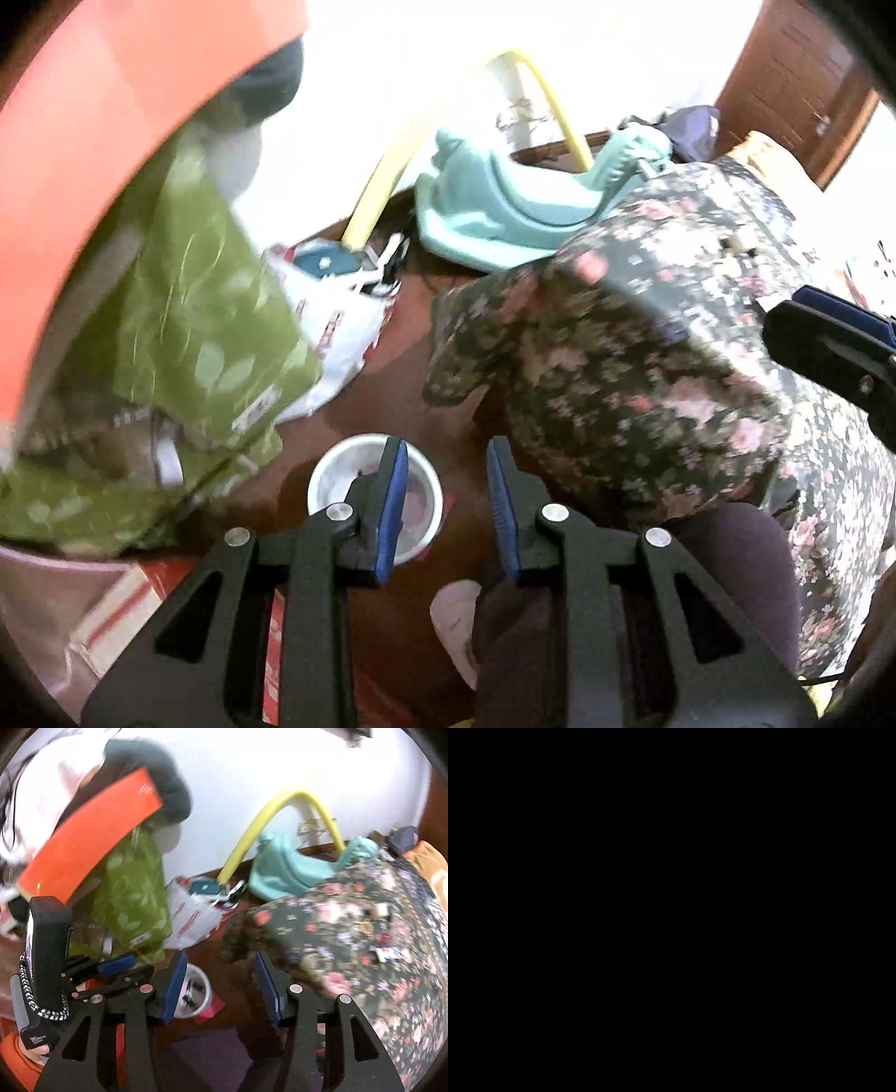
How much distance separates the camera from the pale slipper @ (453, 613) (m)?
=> Looks like 0.457 m.
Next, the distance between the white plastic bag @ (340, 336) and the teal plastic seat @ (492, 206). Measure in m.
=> Looks like 0.416 m.
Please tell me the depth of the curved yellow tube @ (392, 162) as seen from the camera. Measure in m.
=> Roughly 0.682 m from the viewpoint.
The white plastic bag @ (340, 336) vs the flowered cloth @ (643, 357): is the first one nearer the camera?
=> no
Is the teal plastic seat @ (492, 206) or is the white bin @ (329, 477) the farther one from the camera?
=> The teal plastic seat.
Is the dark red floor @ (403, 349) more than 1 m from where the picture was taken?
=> no
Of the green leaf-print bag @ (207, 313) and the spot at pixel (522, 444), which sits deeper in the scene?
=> The more distant is the spot at pixel (522, 444).
